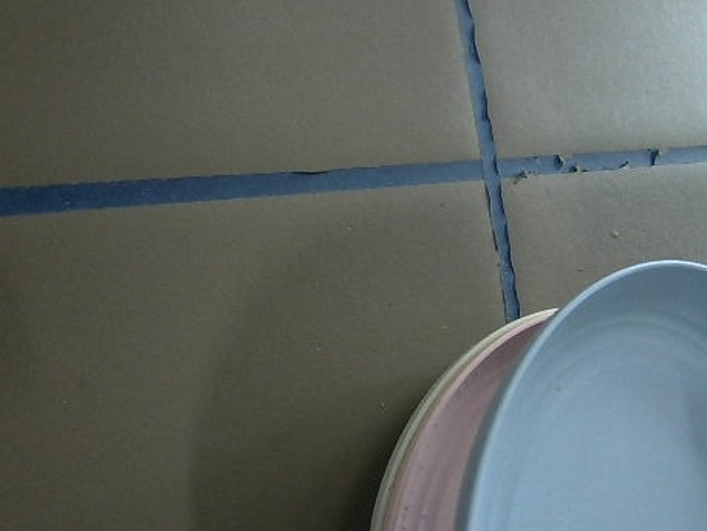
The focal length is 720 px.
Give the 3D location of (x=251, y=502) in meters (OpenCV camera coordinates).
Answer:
(-0.041, 0.095, 0.290)

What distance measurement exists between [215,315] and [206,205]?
0.04 m

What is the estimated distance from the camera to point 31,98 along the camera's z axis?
0.880 feet

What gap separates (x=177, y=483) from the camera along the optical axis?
0.912 ft

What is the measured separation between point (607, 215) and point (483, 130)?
0.09 meters

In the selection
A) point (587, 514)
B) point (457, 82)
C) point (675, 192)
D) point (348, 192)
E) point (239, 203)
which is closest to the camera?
point (587, 514)

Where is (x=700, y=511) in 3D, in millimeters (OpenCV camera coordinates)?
(143, 102, 289)

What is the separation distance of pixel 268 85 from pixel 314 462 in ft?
0.53

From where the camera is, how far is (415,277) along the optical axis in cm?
33.5

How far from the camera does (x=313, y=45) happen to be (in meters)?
0.32

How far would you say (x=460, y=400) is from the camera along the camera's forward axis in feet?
0.99

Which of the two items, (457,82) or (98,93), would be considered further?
(457,82)

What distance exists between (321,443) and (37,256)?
133 millimetres

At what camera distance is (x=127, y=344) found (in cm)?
27.5

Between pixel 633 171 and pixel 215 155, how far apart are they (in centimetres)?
24.7

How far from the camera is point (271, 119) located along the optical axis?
1.018 ft

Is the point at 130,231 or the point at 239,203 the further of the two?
the point at 239,203

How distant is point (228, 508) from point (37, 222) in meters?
0.13

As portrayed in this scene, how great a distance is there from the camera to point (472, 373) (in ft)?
0.98

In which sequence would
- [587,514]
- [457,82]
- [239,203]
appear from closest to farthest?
[587,514]
[239,203]
[457,82]

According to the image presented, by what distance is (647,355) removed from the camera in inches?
11.44

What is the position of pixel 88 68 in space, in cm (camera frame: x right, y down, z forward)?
(-10.0, -7.4, 27.9)
